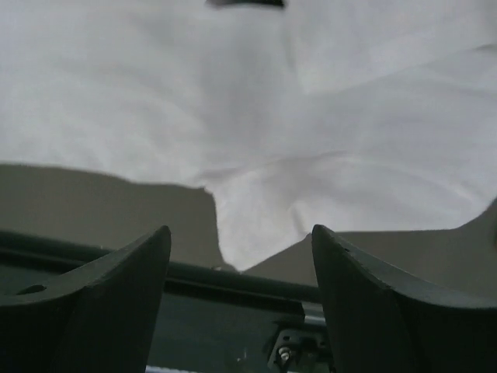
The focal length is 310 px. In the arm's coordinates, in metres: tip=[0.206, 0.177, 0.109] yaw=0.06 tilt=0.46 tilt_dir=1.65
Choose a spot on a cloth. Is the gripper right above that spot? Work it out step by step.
Cloth: pixel (185, 92)
Going straight down, the gripper lands at: (243, 165)
Error right in the image: about -0.041 m
Error up in the image: about 0.055 m
Image right, in the arm's axes = (cos(yaw), sin(yaw)) = (cos(0.06), sin(0.06)) = (0.998, 0.060)
Image up, in the arm's axes = (-sin(yaw), cos(yaw)) = (-0.060, 0.998)
Move = error right * image right + error up * image up = -0.041 * (0.998, 0.060) + 0.055 * (-0.060, 0.998) = (-0.044, 0.052) m
Target = tip + move = (0.206, 0.177) + (-0.044, 0.052) = (0.162, 0.229) m
Distance to move = sqrt((-0.044)^2 + 0.052^2) = 0.068 m
Lined up (within 0.02 m)? 0.068 >= 0.02, so no
